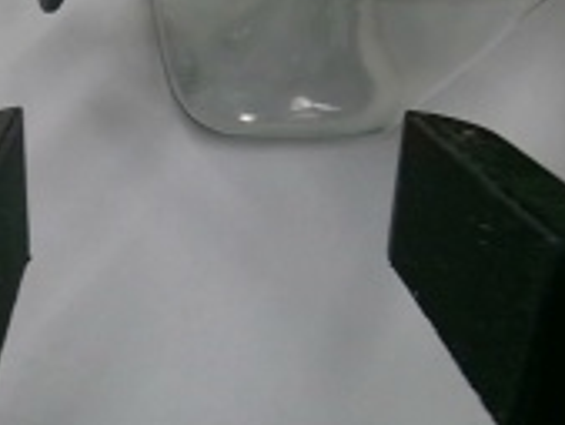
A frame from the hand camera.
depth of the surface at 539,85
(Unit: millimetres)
241 mm.
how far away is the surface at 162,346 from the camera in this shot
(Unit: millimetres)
163 mm.
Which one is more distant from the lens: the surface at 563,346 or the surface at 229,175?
The surface at 229,175.
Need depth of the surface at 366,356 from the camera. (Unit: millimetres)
182 mm.
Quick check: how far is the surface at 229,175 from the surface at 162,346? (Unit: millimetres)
47 mm.
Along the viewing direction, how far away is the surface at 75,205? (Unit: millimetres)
166 mm.
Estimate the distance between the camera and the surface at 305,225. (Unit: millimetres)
189 mm.
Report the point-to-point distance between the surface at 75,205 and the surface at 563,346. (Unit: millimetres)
115 mm.
